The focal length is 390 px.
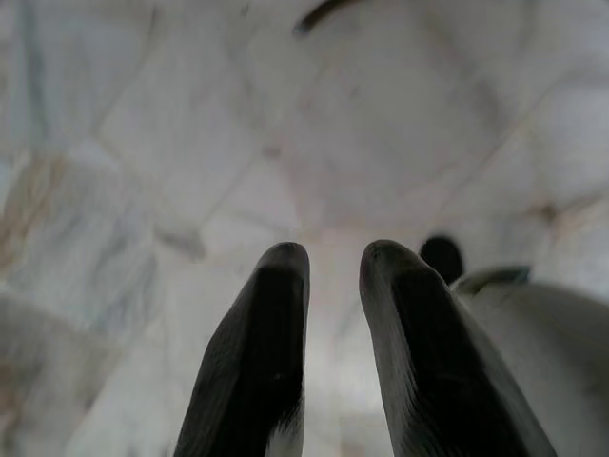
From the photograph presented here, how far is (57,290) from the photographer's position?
862mm

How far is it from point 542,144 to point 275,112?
1.537 ft

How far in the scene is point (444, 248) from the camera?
25.03 inches

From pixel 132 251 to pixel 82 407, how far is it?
14.48 inches

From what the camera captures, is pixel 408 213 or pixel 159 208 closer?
pixel 408 213

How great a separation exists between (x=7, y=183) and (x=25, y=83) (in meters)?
0.240

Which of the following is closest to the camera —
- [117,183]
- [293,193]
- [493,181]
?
[493,181]

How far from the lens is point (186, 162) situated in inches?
31.59

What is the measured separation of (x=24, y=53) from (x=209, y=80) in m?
0.487

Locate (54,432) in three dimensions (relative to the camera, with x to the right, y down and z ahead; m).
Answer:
(-0.564, 0.461, 0.855)

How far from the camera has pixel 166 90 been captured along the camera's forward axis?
32.56 inches

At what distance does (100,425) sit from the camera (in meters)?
0.831

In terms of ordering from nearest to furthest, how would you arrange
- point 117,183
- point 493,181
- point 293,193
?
point 493,181, point 293,193, point 117,183

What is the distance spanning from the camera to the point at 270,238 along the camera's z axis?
724 mm

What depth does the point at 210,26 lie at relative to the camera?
817 millimetres

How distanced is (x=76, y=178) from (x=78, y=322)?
12.64 inches

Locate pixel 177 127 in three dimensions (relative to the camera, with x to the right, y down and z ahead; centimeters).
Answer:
(-27.5, -21.2, 81.6)

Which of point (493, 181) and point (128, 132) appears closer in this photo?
point (493, 181)

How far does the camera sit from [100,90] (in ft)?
2.806

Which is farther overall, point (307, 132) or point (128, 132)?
point (128, 132)

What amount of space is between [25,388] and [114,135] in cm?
61.3

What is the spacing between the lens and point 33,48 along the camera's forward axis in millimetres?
901

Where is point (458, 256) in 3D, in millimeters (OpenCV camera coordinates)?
(249, 49, 630)
